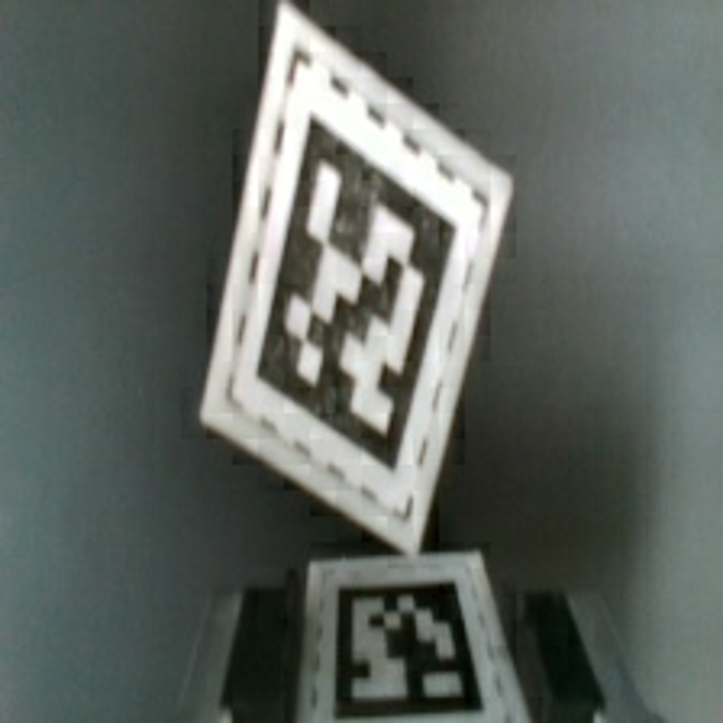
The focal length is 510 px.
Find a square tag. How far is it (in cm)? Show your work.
Location: (366, 234)
Edge pixels: (233, 254), (480, 304)
Size in pixels = sqrt((480 - 233)^2 + (304 - 254)^2) = 252 px
True size: about 3.1 cm
Distance from the camera = focal length * true size / size in pixels = 510 * 3.1 / 252 = 6.3 cm
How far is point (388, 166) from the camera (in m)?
0.062
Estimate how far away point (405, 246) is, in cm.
6.4
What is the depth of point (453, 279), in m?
0.065
